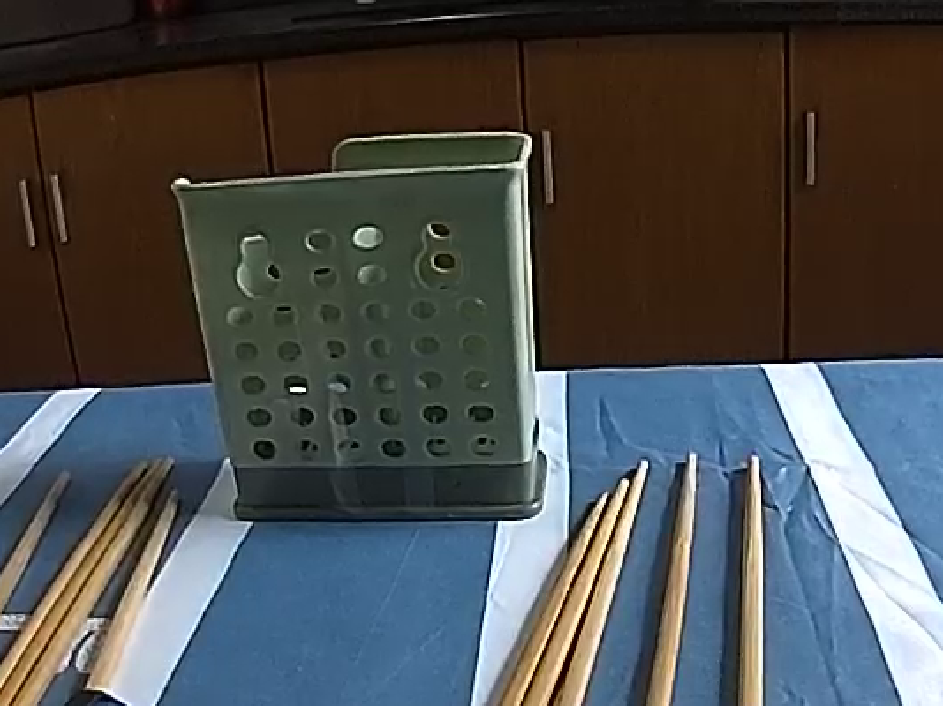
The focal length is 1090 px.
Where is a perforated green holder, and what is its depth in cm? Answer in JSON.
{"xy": [361, 297], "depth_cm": 40.5}
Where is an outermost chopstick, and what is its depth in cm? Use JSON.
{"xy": [754, 496], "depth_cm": 43.2}
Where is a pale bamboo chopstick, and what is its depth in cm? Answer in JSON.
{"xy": [675, 576], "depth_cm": 38.7}
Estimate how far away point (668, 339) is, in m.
1.685
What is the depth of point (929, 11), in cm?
150.0
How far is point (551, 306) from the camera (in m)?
1.654
